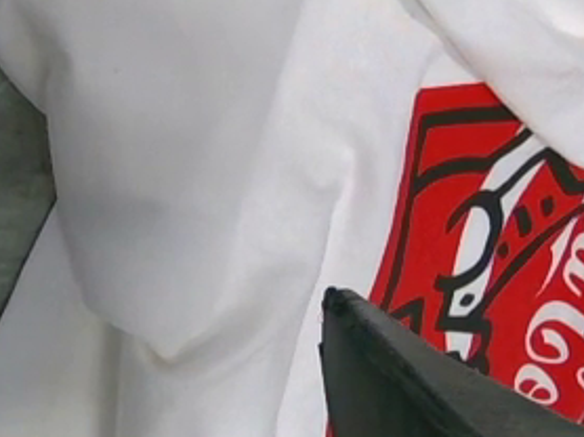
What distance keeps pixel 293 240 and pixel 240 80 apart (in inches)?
2.48

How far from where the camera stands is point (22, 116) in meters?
0.20

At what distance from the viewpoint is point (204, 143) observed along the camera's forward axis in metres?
0.21

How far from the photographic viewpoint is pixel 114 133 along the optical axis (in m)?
0.19

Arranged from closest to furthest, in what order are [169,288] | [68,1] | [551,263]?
1. [68,1]
2. [169,288]
3. [551,263]

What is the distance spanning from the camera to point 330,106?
257 mm

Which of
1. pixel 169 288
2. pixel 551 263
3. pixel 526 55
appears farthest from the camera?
pixel 551 263

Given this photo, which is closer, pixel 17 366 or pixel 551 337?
pixel 17 366

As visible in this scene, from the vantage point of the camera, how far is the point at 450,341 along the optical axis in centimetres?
35.9

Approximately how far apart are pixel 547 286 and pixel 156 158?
0.808 feet

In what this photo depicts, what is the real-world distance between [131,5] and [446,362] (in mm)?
114

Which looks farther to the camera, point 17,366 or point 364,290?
point 364,290

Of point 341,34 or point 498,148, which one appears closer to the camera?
point 341,34

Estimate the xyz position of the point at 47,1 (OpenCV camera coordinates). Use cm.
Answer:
(-5.3, -4.7, 17.2)

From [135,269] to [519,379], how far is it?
262 mm

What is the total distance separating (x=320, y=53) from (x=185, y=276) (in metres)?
0.08

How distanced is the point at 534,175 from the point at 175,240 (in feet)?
0.60

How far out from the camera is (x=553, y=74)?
312mm

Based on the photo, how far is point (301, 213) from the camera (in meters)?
0.26

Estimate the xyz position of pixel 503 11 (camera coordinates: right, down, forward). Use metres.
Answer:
(0.069, -0.069, 0.285)

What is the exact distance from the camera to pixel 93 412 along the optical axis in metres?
0.25

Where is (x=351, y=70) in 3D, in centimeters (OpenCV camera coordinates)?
(1.8, -4.6, 25.8)

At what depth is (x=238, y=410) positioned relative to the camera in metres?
0.26
